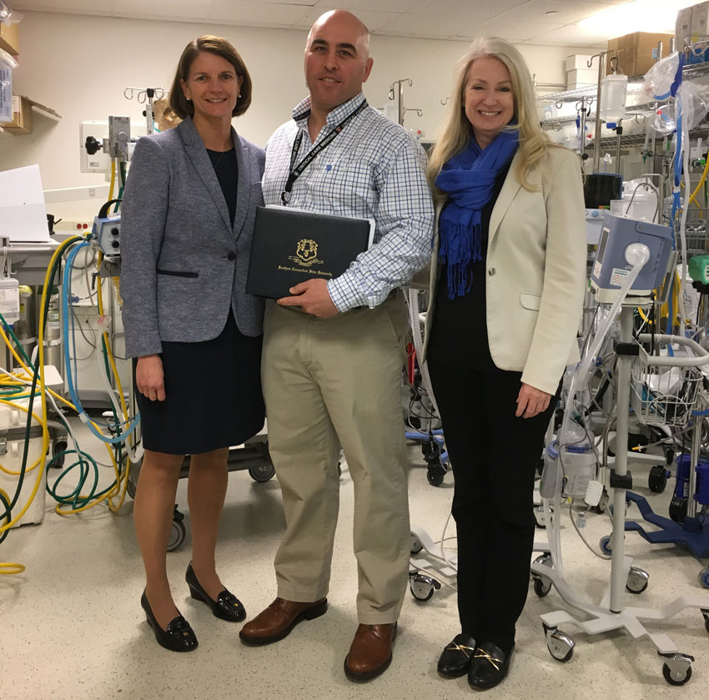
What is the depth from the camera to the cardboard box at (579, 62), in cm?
672.7
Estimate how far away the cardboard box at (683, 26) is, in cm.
331.2
